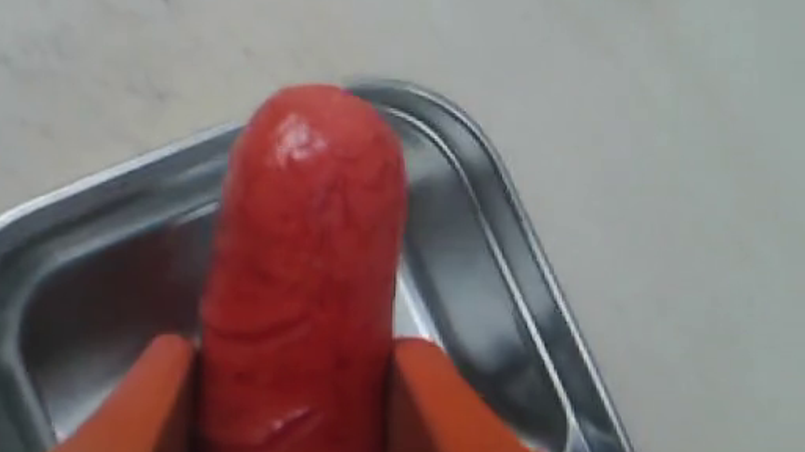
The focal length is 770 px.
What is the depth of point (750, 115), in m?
0.30
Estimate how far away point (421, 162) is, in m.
0.26
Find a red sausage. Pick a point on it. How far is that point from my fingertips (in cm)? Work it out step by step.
Where the fingertips would meet: at (297, 393), depth ≈ 12.0 cm
Red sausage: at (297, 306), depth ≈ 10.4 cm
Forward = object depth - fingertip depth = 10.4 - 12.0 = -1.6 cm
Right of the fingertips ≈ 0.0 cm
Down from the fingertips ≈ -1.6 cm
Distance = √(forward² + right² + down²) = √((-1.6)² + 0.0² + (-1.6)²) = 2.3 cm
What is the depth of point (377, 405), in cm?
11.3
